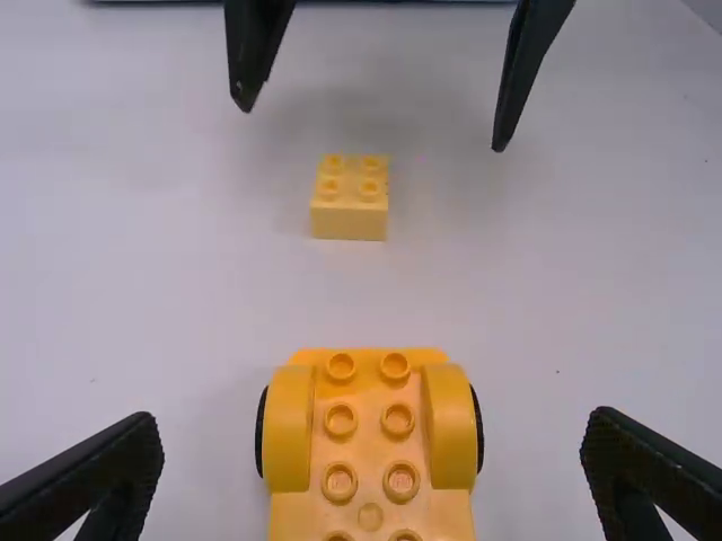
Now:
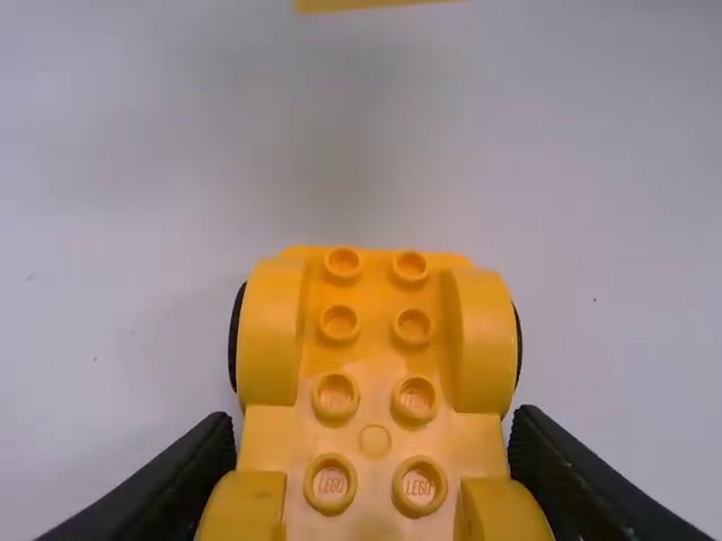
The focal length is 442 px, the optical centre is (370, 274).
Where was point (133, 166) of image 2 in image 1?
[167, 273]
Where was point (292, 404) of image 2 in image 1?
[306, 489]
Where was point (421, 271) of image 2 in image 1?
[403, 369]
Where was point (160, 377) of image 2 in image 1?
[200, 462]
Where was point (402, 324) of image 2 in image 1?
[389, 416]
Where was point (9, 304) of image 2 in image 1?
[77, 405]
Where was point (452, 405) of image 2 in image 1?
[430, 483]
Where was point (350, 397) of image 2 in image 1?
[350, 481]
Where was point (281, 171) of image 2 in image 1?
[289, 270]
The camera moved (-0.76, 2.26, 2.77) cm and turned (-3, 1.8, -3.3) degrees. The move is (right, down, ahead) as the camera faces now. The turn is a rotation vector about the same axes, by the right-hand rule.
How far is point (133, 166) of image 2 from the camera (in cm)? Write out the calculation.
Same point in image 1: (167, 273)
Lens distortion: small
Without the rotation = (167, 273) rotated by (3, -1.8, 3.3) degrees = (151, 237)
Shift in y = 237 − 166 = 71 px
Pixels from centre = 237 − 274 = -37 px
Depth = (focal length × move down − pixels from centre × move ahead) / shift = (442 × 2.26 − (-37) × 2.77) / 71 = (998.92 − (-102.49)) / 71 = 1101.41 / 71 = 15.5 cm
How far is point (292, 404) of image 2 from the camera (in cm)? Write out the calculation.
Same point in image 1: (306, 489)
Lens distortion: small
Without the rotation = (306, 489) rotated by (3, -1.8, 3.3) degrees = (282, 458)
Shift in y = 458 − 404 = 54 px
Pixels from centre = 458 − 274 = 184 px
Depth = (focal length × move down − pixels from centre × move ahead) / shift = (442 × 2.26 − 184 × 2.77) / 54 = (998.92 − 509.68) / 54 = 489.24 / 54 = 9.1 cm
